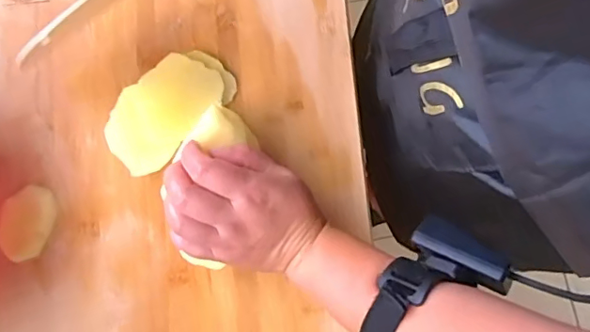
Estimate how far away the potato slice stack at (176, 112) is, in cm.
46.2
